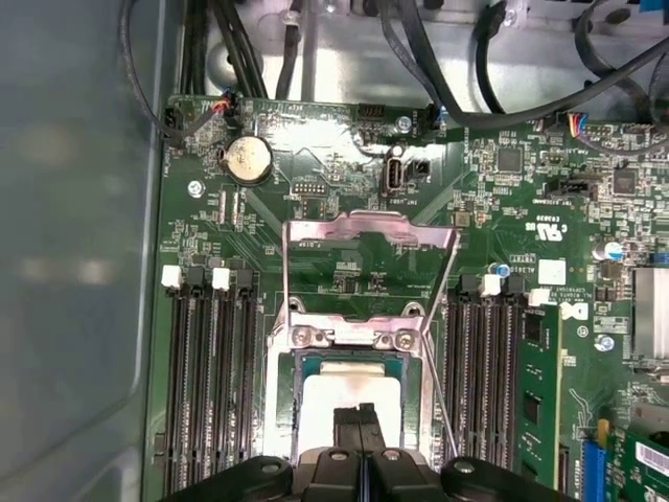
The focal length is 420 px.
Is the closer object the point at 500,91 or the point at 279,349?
the point at 279,349

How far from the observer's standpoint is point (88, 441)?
0.464 ft

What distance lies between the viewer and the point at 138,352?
17.8cm

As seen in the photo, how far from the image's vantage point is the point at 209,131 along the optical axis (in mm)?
191

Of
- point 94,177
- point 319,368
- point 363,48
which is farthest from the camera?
point 363,48

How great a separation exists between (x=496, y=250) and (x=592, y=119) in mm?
82

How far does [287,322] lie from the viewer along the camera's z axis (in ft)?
0.602

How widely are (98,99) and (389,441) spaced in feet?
0.562

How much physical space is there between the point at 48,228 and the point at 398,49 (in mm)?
122

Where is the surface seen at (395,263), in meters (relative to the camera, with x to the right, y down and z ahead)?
(0.029, 0.004, 0.193)

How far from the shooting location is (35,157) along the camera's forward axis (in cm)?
10.7

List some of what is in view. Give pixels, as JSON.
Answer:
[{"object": "cpu cover", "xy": [371, 228]}]

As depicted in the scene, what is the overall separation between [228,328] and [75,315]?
2.59 inches

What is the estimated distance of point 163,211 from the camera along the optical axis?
18.8cm

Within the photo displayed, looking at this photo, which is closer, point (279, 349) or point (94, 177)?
point (94, 177)

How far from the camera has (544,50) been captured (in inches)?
8.47

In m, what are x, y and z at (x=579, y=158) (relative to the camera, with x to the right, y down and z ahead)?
(0.120, -0.047, 0.200)

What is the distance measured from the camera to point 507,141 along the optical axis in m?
0.198
